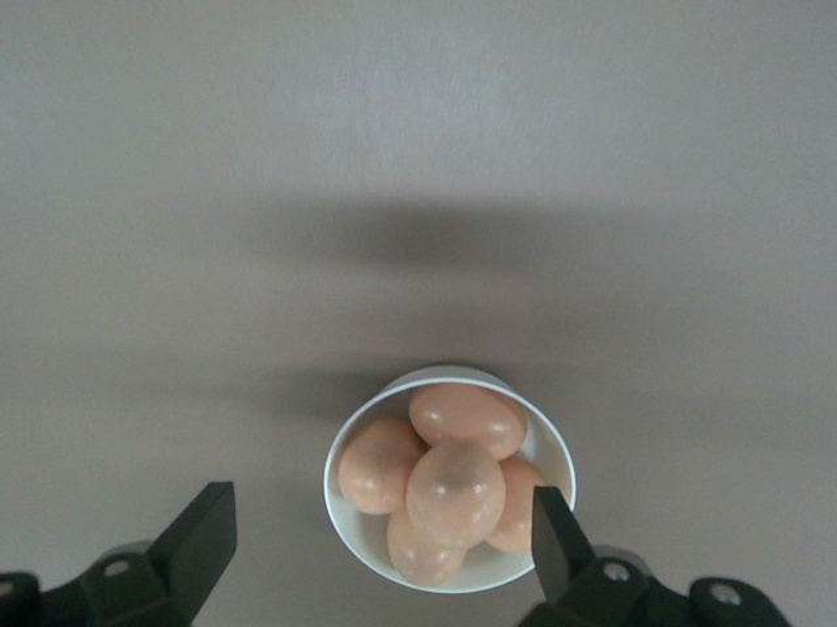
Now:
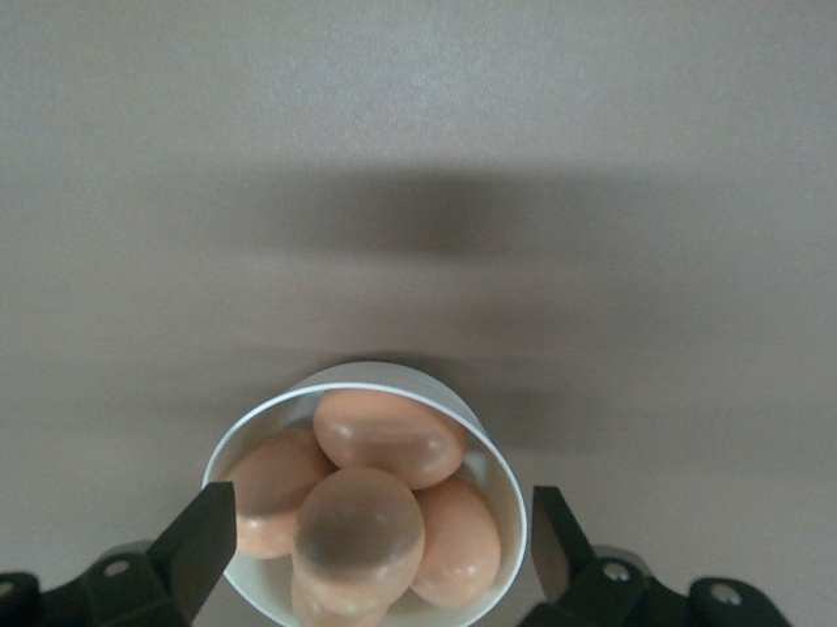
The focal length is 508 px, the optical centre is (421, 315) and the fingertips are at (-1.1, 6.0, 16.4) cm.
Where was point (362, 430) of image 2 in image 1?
[449, 415]
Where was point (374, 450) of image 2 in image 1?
[459, 431]
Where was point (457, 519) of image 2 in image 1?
[520, 484]
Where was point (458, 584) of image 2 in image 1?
[521, 534]
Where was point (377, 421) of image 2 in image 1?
[461, 408]
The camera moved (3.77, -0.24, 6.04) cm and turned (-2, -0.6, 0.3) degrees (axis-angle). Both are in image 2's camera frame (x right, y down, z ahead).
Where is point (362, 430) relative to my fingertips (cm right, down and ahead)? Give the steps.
Same point in image 1: (449, 415)
Lens distortion: small
Corrected for the turn = (449, 415) rotated by (2, 0.6, -0.3) degrees = (455, 397)
Parallax in x = 455 − 362 = 93 px
Pixels from centre = 455 − 421 = 34 px
Depth = (focal length × move right − pixels from centre × move ahead) ÷ parallax = (508 × 3.77 − 34 × 6.04) ÷ 93 = (1915.16 − 205.36) ÷ 93 = 1709.8 ÷ 93 = 18.4 cm
Right of the camera = (x − centre x) × depth ÷ focal length = (362 − 421) × 18.4 ÷ 508 = -2.1 cm
Down from the camera = (y − centre y) × depth ÷ focal length = (430 − 315) × 18.4 ÷ 508 = 4.2 cm
From the fingertips = (right, down, depth) − fingertips = (-2.1, 4.2, 18.4) − (-1.1, 6.0, 16.4) = (-1.0, -1.8, 2.0) cm
Between the fingers? no
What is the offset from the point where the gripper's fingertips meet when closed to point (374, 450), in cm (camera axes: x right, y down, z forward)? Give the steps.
Same point in image 1: (459, 431)
Lens distortion: small
Corrected for the turn = (459, 431) rotated by (2, 0.6, -0.3) degrees = (465, 412)
Parallax in x = 465 − 374 = 91 px
Pixels from centre = 465 − 421 = 44 px
Depth = (focal length × move right − pixels from centre × move ahead) ÷ parallax = (508 × 3.77 − 44 × 6.04) ÷ 91 = (1915.16 − 265.76) ÷ 91 = 1649.4 ÷ 91 = 18.1 cm
Right of the camera = (x − centre x) × depth ÷ focal length = (374 − 421) × 18.1 ÷ 508 = -1.7 cm
Down from the camera = (y − centre y) × depth ÷ focal length = (450 − 315) × 18.1 ÷ 508 = 4.8 cm
From the fingertips = (right, down, depth) − fingertips = (-1.7, 4.8, 18.1) − (-1.1, 6.0, 16.4) = (-0.6, -1.2, 1.7) cm
Between the fingers? no
